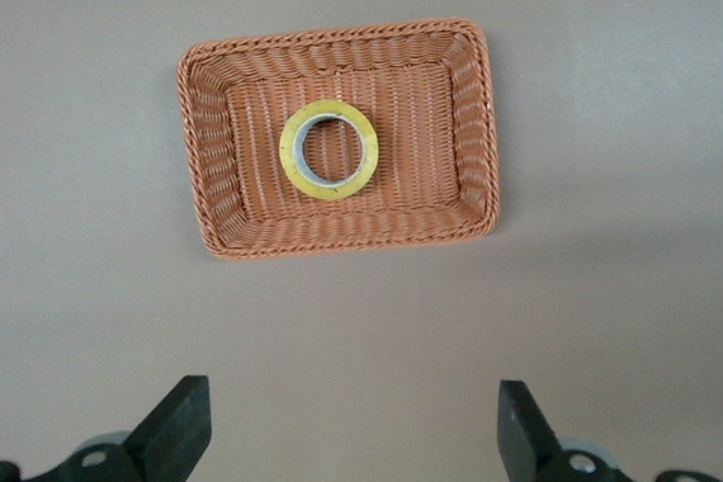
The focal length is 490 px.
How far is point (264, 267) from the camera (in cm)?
63.3
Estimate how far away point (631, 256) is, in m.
0.625
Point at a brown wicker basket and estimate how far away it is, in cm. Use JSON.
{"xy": [416, 76], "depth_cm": 59.2}
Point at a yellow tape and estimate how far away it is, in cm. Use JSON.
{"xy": [321, 110], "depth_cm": 54.6}
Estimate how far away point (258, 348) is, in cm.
64.7
